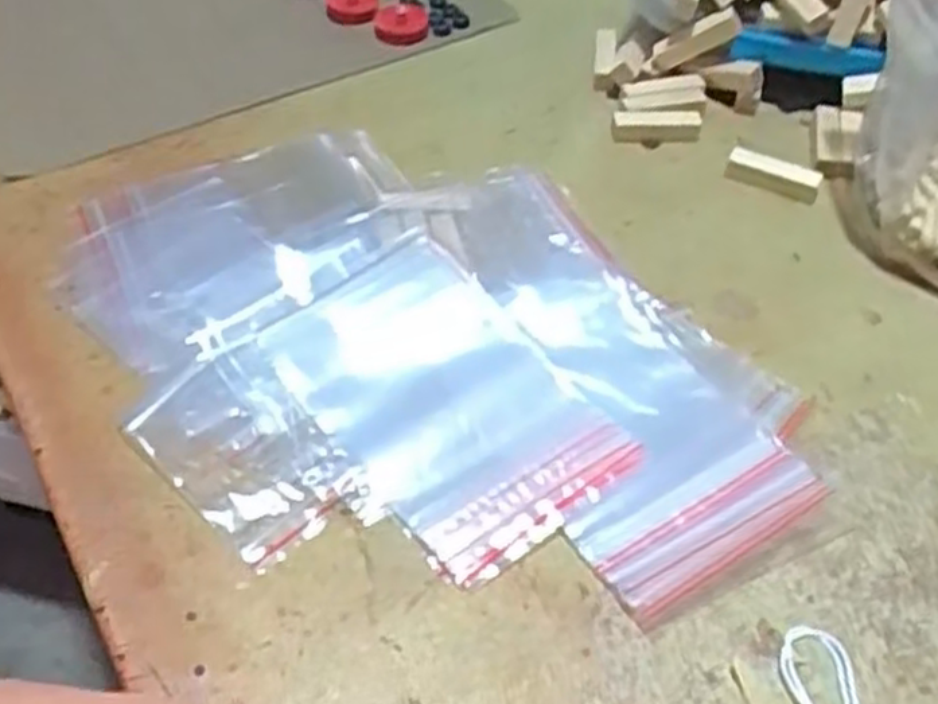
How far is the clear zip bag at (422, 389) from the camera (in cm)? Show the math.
Opposite edges: (321, 300), (550, 537)
Actual span ≈ 12.3 cm
Span in the image = √((550 - 321)² + (537 - 300)²) = 330 px
Focal length ≈ 970 px
Depth = focal length × actual span / span in the image = 970 × 12.3 / 330 = 36.2 cm
